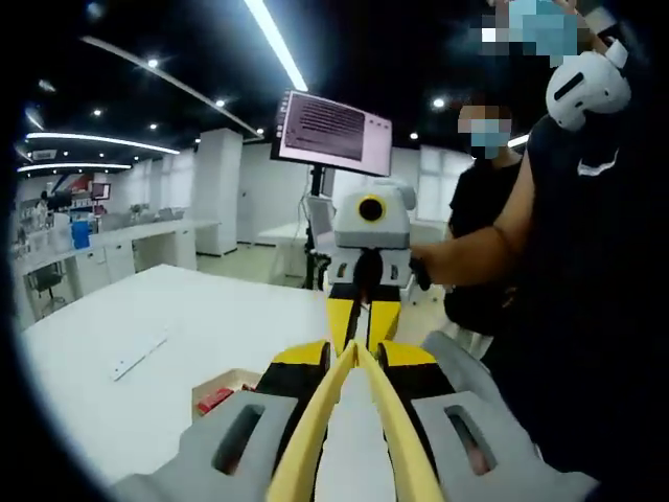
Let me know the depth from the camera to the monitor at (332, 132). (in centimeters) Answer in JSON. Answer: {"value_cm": 90}
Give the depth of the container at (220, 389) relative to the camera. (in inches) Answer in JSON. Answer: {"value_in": 12}
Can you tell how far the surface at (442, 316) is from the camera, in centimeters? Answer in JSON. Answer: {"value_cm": 224}
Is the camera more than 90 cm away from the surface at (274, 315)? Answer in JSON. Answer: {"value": false}
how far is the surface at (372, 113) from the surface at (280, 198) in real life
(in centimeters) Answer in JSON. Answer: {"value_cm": 411}
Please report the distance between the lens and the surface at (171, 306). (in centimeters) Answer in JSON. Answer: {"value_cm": 57}
